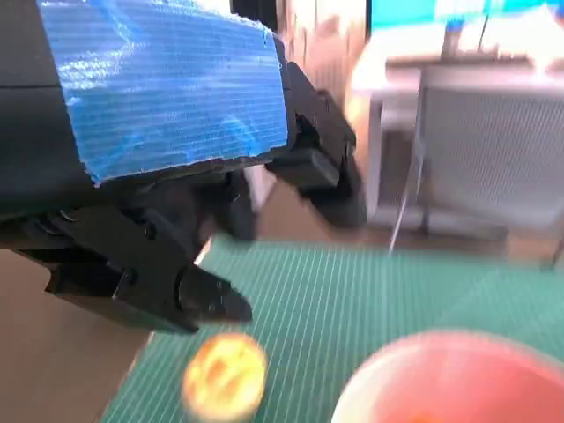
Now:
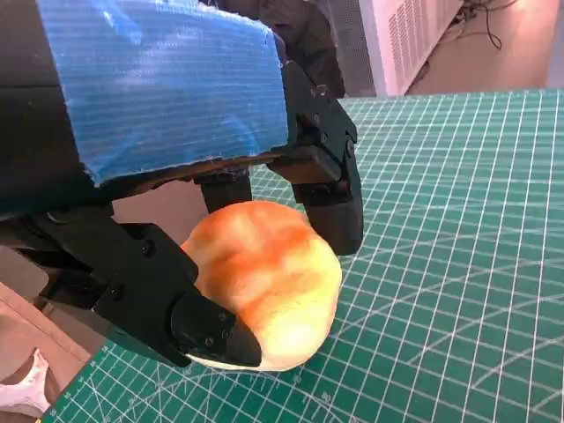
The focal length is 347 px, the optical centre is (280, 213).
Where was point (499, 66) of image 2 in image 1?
hidden
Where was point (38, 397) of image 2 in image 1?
out of view
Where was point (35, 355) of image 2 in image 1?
out of view
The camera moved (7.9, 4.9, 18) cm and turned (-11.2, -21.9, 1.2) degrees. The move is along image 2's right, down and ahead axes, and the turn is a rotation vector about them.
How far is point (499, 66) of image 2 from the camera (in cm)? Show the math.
Same point in image 1: hidden, so can't triangulate
Estimated depth ~ 151.6 cm
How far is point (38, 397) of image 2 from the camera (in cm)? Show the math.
Same point in image 1: out of view, so can't triangulate
Estimated depth ~ 52.9 cm
